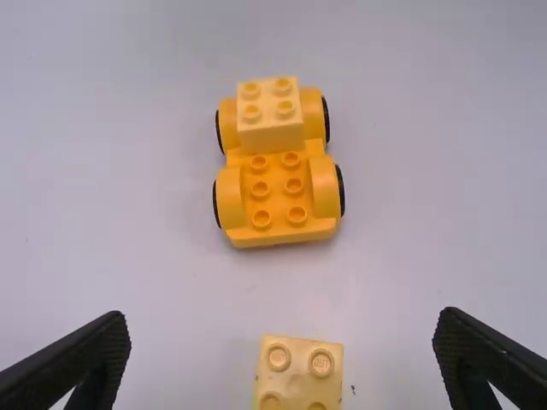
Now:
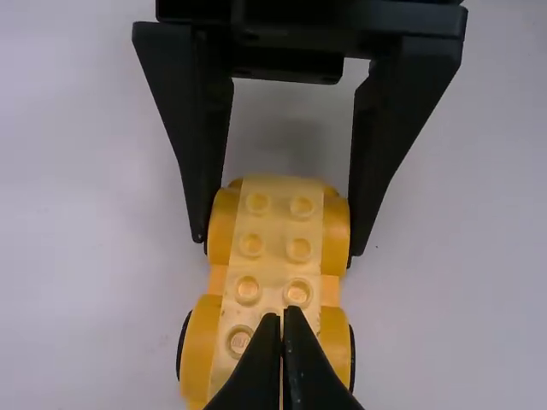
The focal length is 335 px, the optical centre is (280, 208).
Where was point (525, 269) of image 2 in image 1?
[502, 132]
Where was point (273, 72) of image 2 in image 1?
moved
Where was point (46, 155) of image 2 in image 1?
[104, 112]
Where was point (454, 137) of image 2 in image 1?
[430, 51]
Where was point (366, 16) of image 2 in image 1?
moved
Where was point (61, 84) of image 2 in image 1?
[105, 64]
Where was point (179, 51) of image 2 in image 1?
out of view
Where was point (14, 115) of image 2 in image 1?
[74, 90]
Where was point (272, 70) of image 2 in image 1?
moved
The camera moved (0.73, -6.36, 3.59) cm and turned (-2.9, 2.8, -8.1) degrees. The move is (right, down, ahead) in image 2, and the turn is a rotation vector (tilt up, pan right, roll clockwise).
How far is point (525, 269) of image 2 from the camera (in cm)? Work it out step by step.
In image 1: (502, 132)
Lens distortion: small
Corrected for the turn = (502, 132) rotated by (2.9, -2.8, 8.1) degrees = (491, 147)
Parallax in y = 147 − 269 = -122 px
Pixels from centre = 147 − 208 = -61 px
Depth = (focal length × move down − pixels from centre × move ahead) ÷ parallax = (335 × (-6.36) − (-61) × 3.59) ÷ (-122) = (-2130.6 − (-218.99)) ÷ (-122) = -1911.61 ÷ (-122) = 15.7 cm
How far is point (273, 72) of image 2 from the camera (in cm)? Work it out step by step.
In image 1: it moved, so can't triangulate
Depth ≈ 13.2 cm
